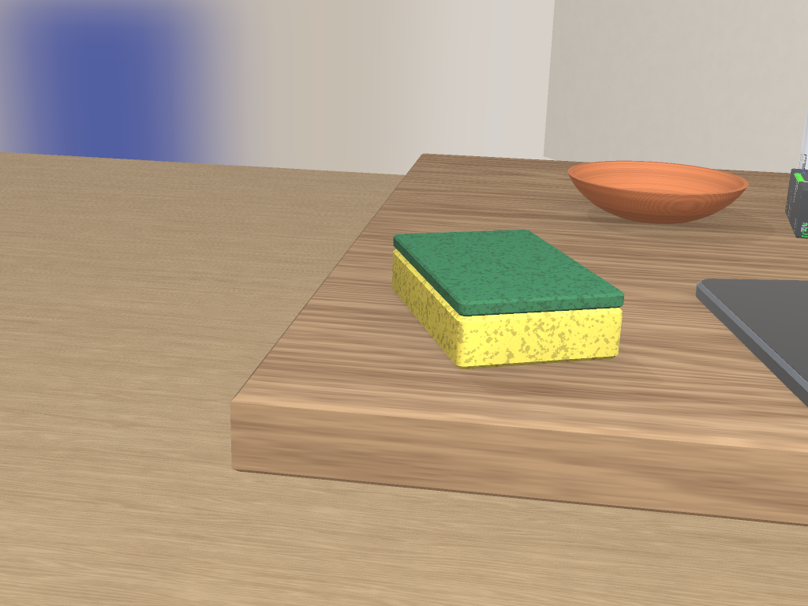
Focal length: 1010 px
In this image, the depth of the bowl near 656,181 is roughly 68.8 cm.
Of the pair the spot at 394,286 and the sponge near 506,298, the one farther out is the spot at 394,286.
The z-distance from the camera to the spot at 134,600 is 162.3 cm.
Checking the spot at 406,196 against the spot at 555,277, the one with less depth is the spot at 555,277.
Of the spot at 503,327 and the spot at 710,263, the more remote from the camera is the spot at 710,263.
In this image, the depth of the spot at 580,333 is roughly 39.1 cm.
